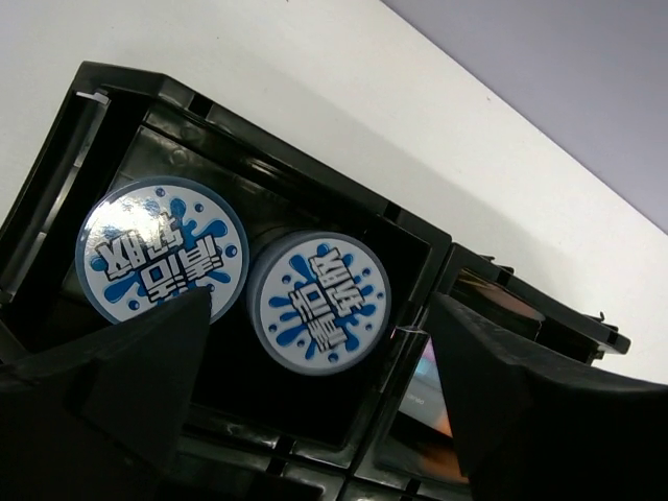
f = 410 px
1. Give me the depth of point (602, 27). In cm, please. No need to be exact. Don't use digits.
twenty centimetres
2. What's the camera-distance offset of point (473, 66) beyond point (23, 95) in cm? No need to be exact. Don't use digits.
seven centimetres
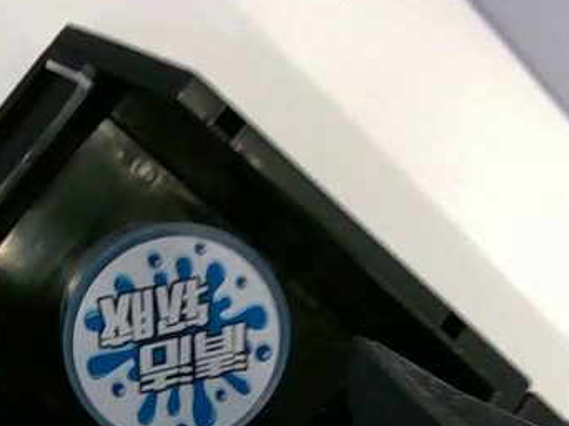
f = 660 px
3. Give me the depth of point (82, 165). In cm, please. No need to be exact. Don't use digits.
twenty-four centimetres
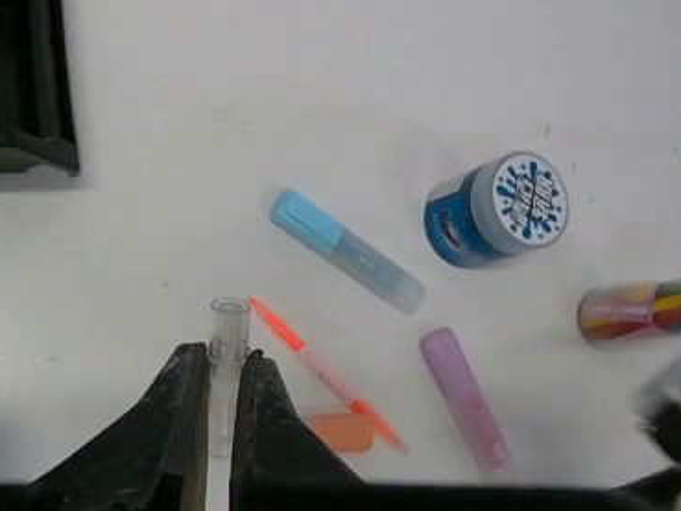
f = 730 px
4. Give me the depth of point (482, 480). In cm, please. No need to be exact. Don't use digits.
fifty centimetres
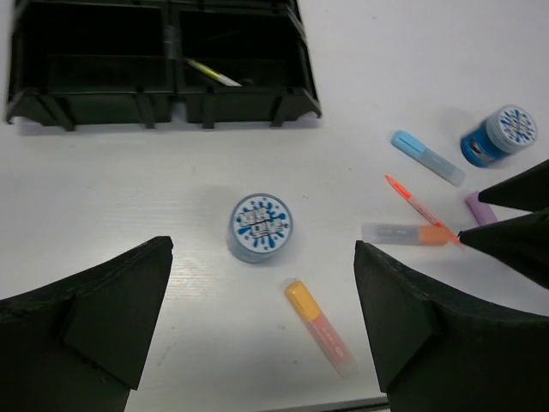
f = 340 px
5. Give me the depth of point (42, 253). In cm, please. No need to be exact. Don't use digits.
thirty-five centimetres
